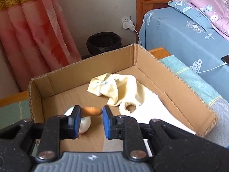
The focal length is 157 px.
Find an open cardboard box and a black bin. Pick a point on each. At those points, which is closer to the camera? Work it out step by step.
Open cardboard box: pixel (156, 77), depth ≈ 31.1 cm
Black bin: pixel (104, 41), depth ≈ 121.6 cm
Compare the depths: 31.1 < 121.6
Answer: open cardboard box
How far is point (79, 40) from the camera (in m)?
1.21
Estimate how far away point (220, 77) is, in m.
0.53
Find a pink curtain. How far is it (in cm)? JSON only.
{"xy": [27, 14], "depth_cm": 60.9}
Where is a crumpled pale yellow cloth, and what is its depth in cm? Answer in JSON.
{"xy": [121, 88], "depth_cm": 29.2}
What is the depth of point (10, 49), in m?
0.65
